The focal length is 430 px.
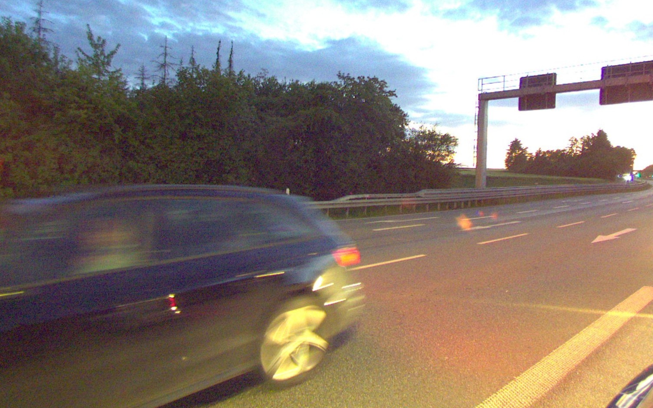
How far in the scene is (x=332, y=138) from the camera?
80.1 feet

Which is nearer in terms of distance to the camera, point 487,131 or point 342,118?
point 342,118

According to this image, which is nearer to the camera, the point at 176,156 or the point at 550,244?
the point at 550,244

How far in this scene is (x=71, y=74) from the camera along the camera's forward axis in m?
15.9

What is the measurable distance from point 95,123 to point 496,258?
14.8m

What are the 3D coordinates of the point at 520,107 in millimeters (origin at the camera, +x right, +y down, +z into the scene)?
(13190, -6443, 30656)

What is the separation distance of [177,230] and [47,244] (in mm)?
1113

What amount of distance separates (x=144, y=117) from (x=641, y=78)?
2700 cm

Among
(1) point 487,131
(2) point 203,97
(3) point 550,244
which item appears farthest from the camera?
(1) point 487,131

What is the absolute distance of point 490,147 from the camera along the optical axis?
32.1m

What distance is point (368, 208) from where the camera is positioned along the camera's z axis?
24232 millimetres

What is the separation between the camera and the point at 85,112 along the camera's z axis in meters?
15.5

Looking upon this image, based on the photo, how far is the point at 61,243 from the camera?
3364mm

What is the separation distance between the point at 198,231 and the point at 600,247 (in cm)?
968

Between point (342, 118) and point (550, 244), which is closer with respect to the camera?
point (550, 244)

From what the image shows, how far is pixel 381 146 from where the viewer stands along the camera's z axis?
90.5 ft

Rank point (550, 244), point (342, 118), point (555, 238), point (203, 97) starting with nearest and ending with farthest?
point (550, 244), point (555, 238), point (203, 97), point (342, 118)

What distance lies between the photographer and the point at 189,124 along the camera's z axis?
18957 millimetres

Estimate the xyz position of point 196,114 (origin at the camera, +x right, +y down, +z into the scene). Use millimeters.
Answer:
(-5708, -3800, 18290)

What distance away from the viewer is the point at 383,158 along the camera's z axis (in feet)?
89.6

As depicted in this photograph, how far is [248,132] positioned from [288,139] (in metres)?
2.71

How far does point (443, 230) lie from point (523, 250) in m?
3.92

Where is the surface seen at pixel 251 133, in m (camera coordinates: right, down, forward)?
(-4.02, -3.66, 22.74)
